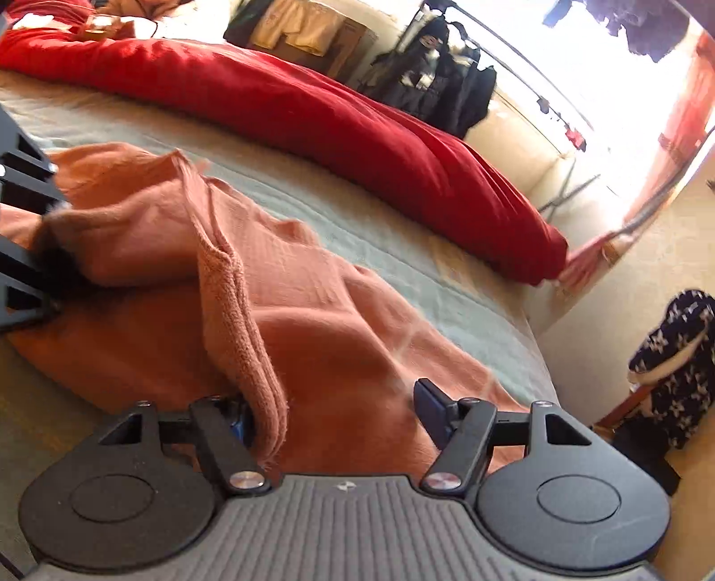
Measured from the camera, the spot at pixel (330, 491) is 2 in away.
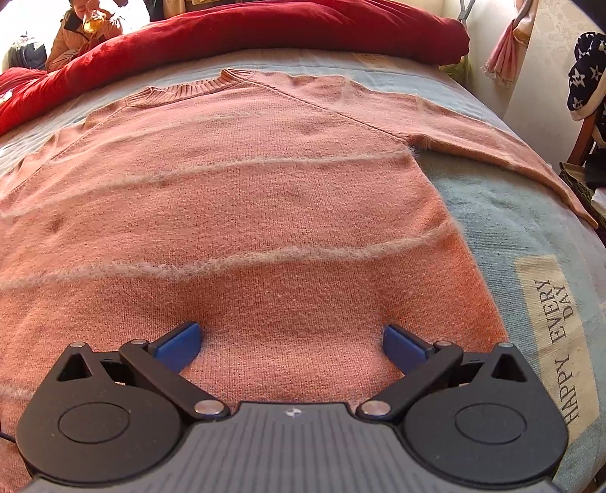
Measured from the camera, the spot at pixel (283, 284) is 6 in away.
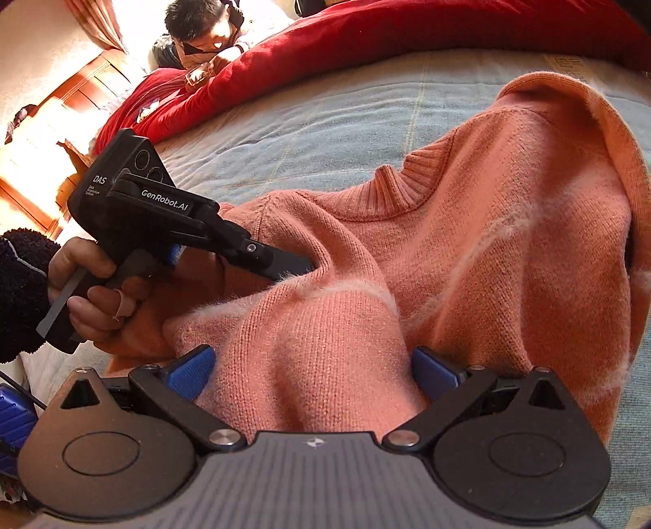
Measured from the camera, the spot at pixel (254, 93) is 21 in away.
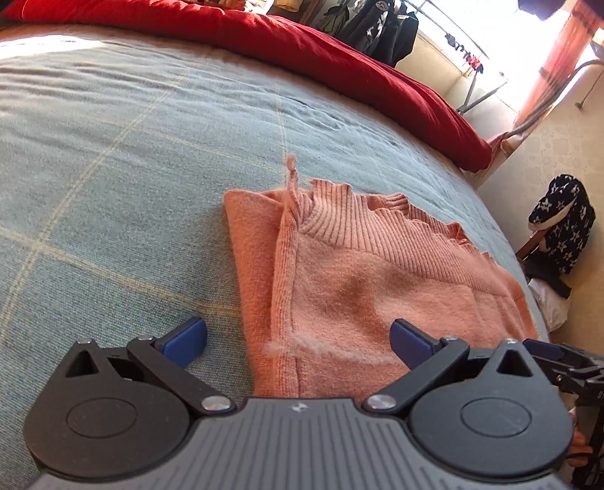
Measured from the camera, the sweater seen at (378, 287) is 7 in away.
